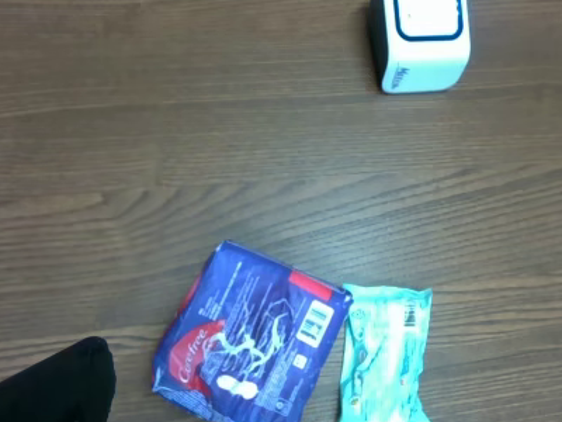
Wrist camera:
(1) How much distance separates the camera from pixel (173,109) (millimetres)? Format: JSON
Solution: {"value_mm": 470}
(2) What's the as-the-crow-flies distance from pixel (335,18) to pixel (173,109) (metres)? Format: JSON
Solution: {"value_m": 0.207}
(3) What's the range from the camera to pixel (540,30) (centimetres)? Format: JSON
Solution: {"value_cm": 52.4}
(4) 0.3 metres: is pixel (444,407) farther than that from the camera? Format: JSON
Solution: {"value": true}
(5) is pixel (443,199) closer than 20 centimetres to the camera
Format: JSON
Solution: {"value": false}
